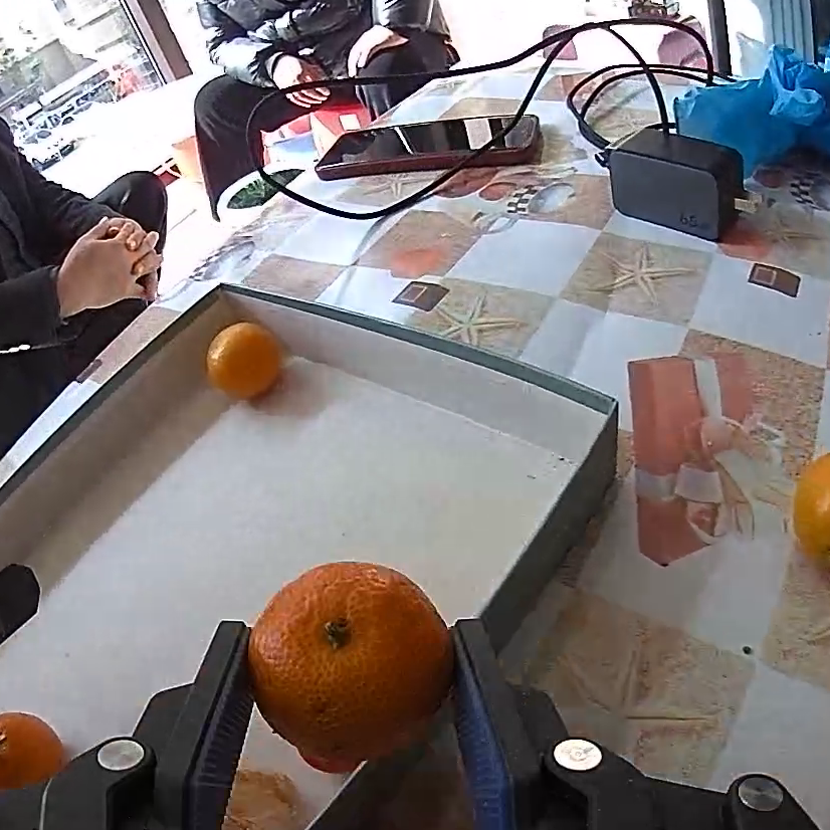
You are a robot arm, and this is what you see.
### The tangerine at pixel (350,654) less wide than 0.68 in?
no

